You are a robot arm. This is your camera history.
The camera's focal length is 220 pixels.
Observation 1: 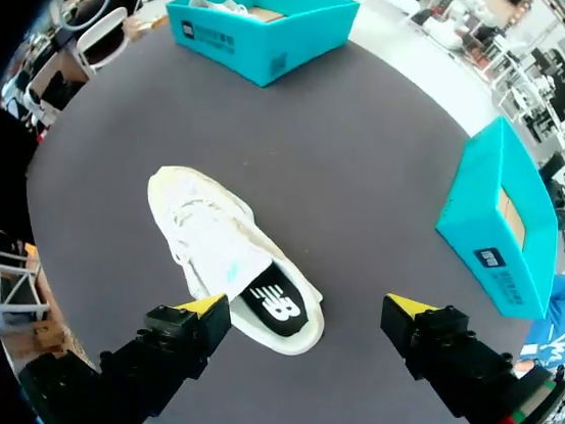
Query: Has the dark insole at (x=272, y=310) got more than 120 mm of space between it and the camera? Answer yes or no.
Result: Yes.
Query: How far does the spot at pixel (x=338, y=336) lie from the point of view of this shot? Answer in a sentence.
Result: Its depth is about 263 mm.
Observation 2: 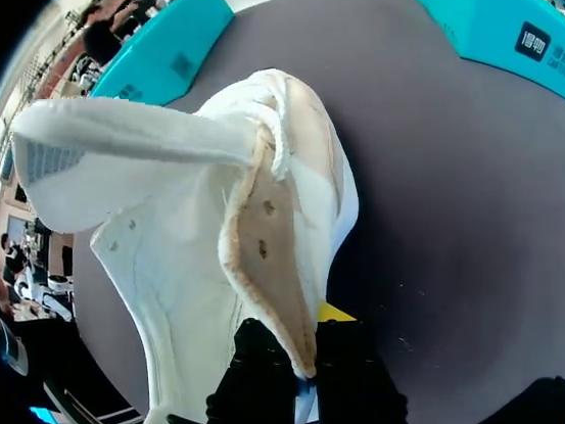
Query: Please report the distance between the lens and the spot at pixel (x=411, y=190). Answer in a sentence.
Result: That's 145 mm.
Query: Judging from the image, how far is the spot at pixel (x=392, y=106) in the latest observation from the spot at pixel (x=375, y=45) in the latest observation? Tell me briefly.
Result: Around 112 mm, point to point.
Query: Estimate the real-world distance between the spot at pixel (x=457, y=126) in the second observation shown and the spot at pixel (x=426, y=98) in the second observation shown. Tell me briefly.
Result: 41 mm
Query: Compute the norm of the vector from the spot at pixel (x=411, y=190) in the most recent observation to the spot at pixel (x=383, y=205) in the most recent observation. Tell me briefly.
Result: Looks like 26 mm.
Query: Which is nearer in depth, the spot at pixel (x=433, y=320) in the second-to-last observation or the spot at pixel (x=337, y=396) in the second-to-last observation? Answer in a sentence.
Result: The spot at pixel (x=433, y=320) in the second-to-last observation sits closer.
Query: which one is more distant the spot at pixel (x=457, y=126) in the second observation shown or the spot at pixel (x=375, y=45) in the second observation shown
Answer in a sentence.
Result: The spot at pixel (x=375, y=45) in the second observation shown is further away.
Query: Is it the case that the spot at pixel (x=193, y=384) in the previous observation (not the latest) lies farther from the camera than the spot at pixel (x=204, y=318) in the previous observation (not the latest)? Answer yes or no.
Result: Yes.
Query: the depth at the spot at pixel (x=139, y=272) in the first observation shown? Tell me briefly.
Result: 269 mm, roughly.
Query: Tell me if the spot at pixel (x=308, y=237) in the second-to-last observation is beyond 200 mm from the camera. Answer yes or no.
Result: Yes.
